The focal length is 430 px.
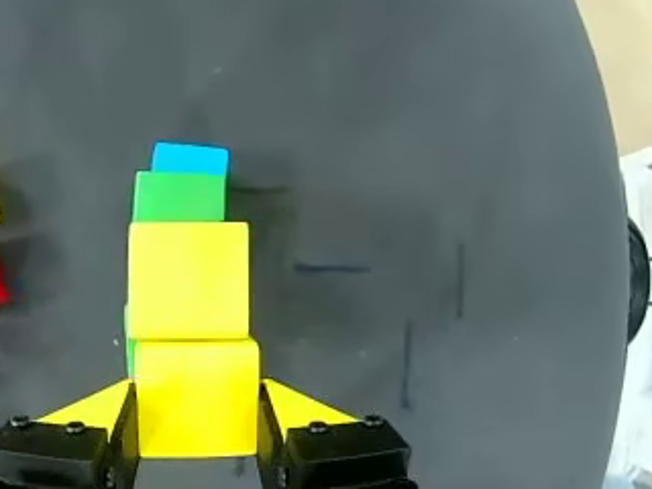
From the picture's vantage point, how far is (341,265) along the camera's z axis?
0.21 m

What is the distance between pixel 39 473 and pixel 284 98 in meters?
0.19

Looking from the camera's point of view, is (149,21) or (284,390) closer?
(284,390)

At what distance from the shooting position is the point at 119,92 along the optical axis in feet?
0.60

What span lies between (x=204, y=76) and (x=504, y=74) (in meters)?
0.19

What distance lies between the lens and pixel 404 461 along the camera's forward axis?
0.247 ft

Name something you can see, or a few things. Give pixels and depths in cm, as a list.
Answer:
- placed yellow cube (190, 278): 9.9 cm
- held yellow cube (194, 394): 9.5 cm

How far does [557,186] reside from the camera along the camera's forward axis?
0.848ft

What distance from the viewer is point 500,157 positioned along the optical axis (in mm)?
244

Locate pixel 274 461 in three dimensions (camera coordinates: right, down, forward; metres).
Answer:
(-0.008, 0.045, 0.081)

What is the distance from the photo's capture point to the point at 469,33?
25.1cm

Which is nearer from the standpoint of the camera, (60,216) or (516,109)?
(60,216)

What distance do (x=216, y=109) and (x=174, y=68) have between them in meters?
0.03

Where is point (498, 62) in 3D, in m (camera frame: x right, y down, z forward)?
(0.122, -0.117, 0.255)

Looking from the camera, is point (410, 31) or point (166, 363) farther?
point (410, 31)

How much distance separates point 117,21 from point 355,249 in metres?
0.17

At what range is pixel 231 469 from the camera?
182 millimetres

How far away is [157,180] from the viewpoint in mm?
128
